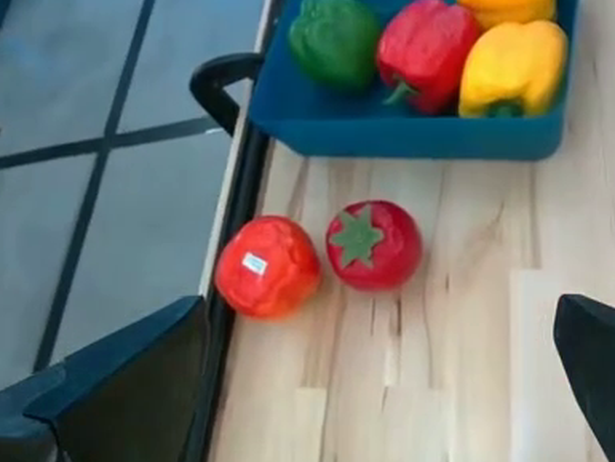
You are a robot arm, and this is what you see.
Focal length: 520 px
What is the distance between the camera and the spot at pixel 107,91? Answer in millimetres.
Close to 2211 millimetres.
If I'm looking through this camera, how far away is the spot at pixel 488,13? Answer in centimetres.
Approximately 39.3 centimetres.
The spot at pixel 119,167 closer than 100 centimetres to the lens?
No.
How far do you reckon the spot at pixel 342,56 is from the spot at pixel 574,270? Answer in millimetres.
About 249 millimetres.
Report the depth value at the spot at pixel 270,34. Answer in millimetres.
Estimated at 567 millimetres.
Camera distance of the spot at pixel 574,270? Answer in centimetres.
Close to 34.2 centimetres.
